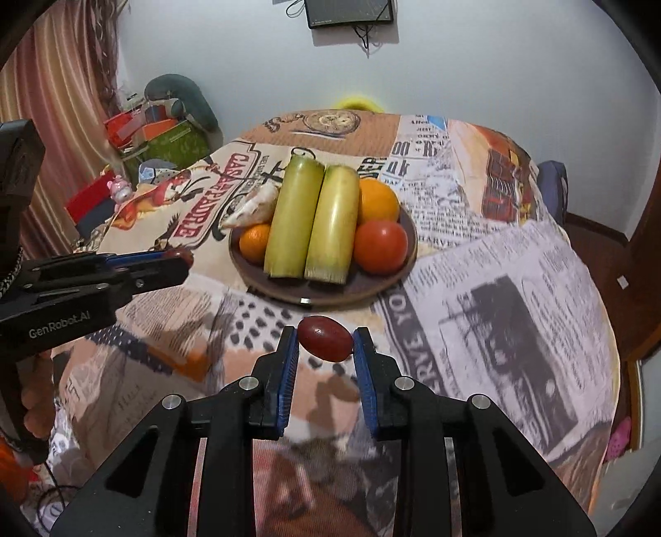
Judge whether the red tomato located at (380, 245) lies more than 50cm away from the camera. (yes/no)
no
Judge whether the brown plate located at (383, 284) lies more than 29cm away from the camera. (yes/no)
no
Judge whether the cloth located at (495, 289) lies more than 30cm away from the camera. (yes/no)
no
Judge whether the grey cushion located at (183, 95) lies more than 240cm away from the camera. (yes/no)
no
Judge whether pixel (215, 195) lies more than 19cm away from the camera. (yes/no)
yes
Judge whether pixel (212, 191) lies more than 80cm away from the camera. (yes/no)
no
